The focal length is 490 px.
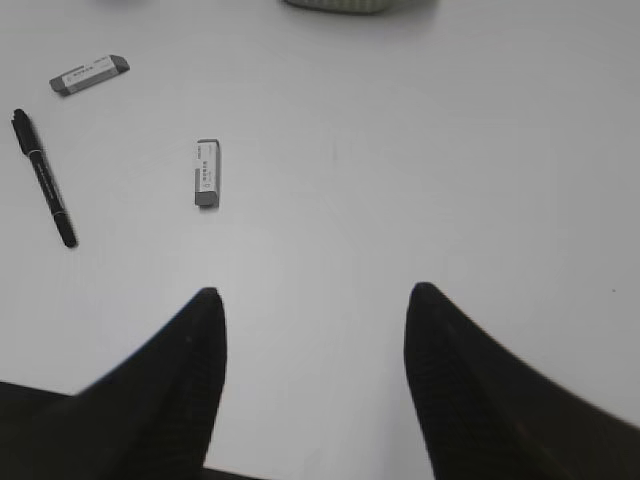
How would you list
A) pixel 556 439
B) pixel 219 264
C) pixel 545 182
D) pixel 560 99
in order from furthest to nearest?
1. pixel 560 99
2. pixel 545 182
3. pixel 219 264
4. pixel 556 439

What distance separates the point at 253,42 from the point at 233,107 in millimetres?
74

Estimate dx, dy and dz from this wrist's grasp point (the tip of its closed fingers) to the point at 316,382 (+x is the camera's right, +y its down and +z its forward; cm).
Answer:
(-0.2, 7.7, 19.3)

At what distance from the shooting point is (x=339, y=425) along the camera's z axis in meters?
0.303

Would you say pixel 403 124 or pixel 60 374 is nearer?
pixel 60 374

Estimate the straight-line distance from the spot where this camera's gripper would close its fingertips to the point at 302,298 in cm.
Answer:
21.9

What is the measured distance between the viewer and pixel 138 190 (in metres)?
0.376

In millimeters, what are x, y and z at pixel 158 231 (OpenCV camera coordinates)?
(-120, 7, 361)

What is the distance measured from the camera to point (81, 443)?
0.062 meters

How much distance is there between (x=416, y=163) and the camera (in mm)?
385

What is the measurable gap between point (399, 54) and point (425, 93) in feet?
0.158

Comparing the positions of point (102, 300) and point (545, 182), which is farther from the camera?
point (545, 182)

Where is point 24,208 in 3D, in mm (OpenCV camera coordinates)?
(-222, -10, 370)

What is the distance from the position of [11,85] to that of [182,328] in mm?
428

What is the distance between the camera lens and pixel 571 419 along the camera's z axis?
0.068m

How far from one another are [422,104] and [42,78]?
1.069 ft

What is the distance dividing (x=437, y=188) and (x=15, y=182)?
1.063 feet

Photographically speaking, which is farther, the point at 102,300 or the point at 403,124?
the point at 403,124

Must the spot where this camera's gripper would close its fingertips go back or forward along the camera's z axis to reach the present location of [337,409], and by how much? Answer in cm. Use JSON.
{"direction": "forward", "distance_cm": 18.5}

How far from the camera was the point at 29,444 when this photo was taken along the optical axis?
2.43 inches

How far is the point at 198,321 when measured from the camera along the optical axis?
9.8cm

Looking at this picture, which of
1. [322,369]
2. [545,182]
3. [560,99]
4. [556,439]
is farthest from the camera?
[560,99]

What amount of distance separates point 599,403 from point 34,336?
36.5 cm

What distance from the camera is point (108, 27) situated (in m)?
0.452

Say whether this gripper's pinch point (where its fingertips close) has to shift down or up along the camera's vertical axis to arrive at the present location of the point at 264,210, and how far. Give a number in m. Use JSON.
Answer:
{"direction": "up", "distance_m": 0.034}

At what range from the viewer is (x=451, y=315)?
0.101 m

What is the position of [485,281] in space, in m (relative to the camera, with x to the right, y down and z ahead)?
(0.114, 0.042, 0.342)
